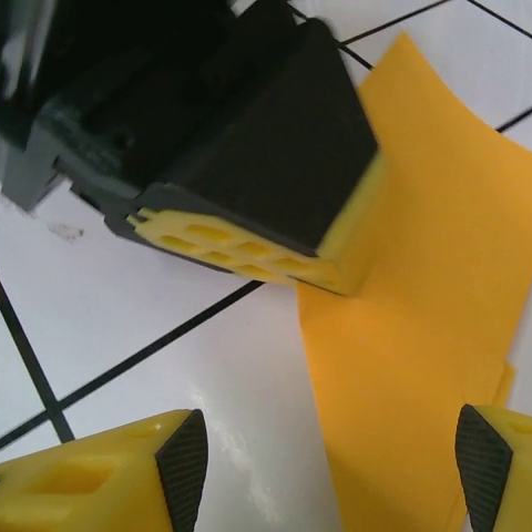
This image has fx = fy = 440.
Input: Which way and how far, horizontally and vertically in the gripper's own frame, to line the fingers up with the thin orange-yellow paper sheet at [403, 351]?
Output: right by 2.6 centimeters; down by 2.1 centimeters
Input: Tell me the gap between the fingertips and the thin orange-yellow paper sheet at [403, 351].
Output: ~6.5 centimeters
